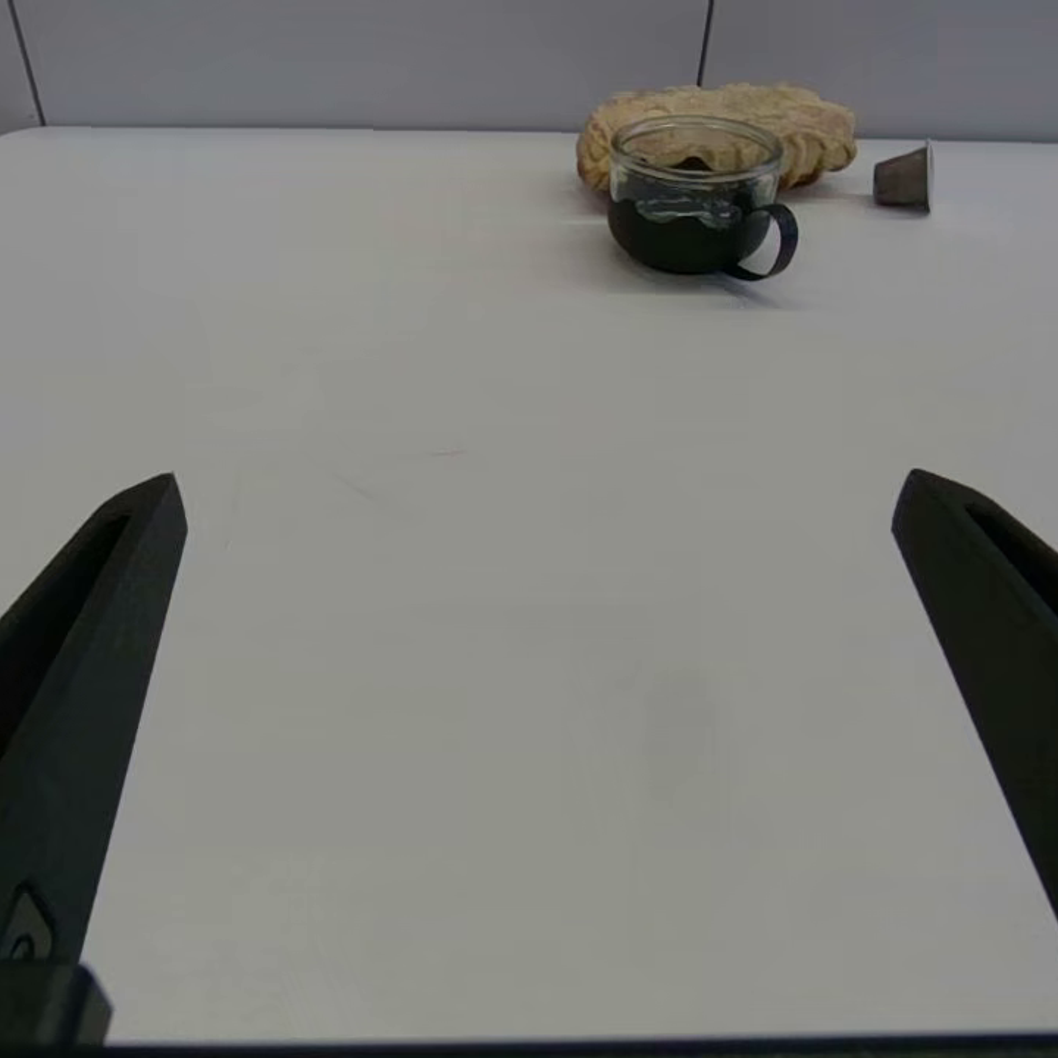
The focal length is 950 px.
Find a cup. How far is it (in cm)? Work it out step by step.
Pixel: (692, 159)
Edge pixels: (611, 193), (774, 199)
Span in the image = sqrt((774 - 611)^2 + (199 - 193)^2) = 163 px
Real span ≈ 7.1 cm
Distance from the camera = focal length * real span / span in the image = 950 * 7.1 / 163 = 41.4 cm
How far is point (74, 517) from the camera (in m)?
0.30
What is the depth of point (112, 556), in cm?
10.2
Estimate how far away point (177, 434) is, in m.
0.34
